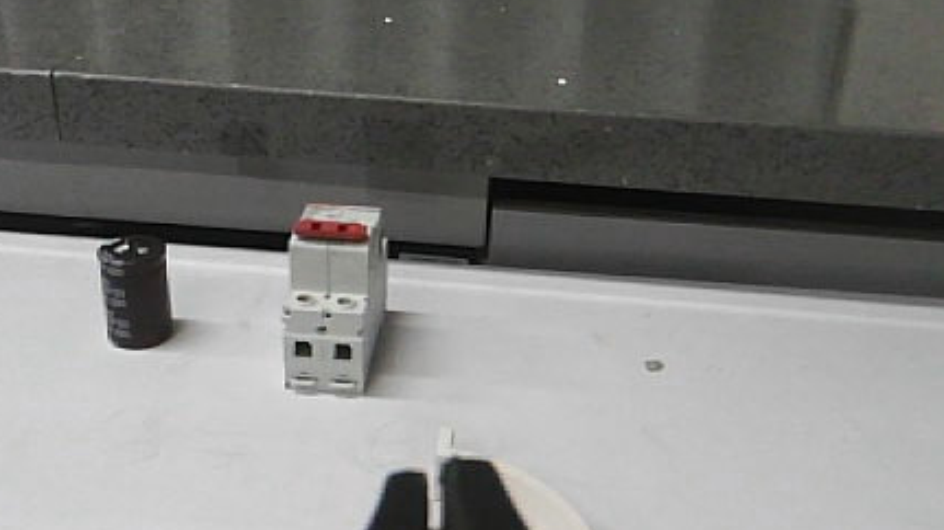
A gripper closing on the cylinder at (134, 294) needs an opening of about 29mm.
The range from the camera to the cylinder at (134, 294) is 498mm.
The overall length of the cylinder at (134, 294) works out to 55mm.
